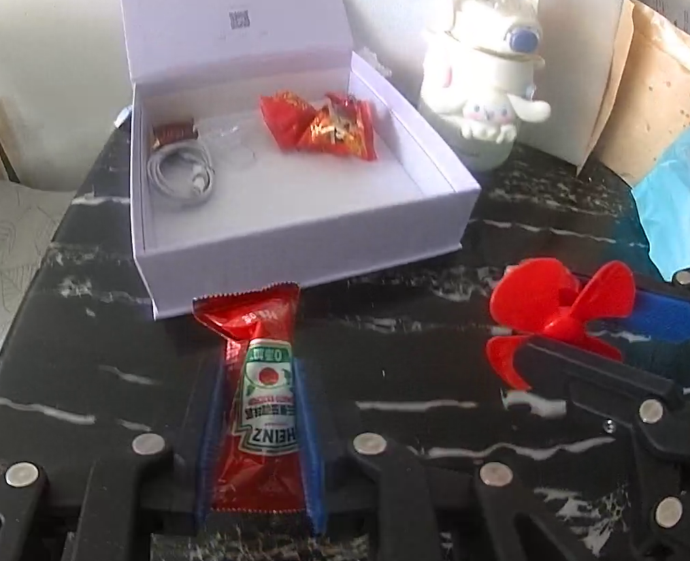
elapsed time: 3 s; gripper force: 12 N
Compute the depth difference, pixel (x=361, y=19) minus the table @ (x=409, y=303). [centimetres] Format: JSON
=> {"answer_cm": 10}
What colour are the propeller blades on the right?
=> They are red.
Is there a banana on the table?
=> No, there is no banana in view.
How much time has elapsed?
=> 3 s
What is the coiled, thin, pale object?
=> It is a coiled cable.
